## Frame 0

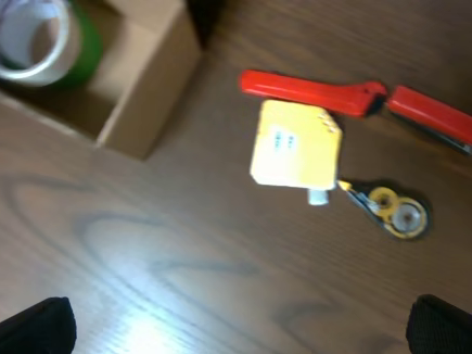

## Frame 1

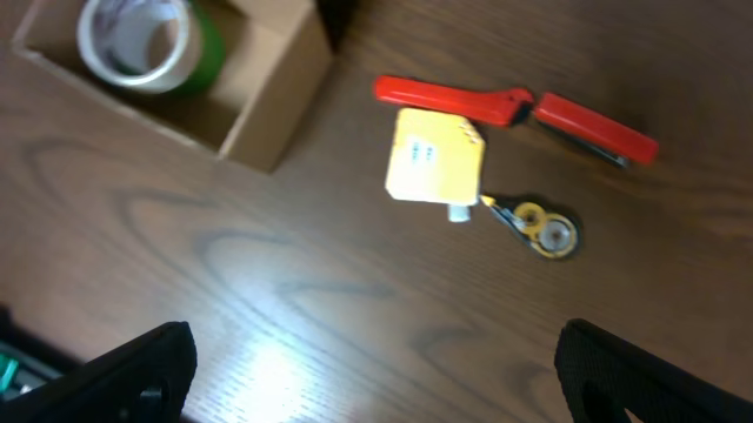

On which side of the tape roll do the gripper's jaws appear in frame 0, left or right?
right
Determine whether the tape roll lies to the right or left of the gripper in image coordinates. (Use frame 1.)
left
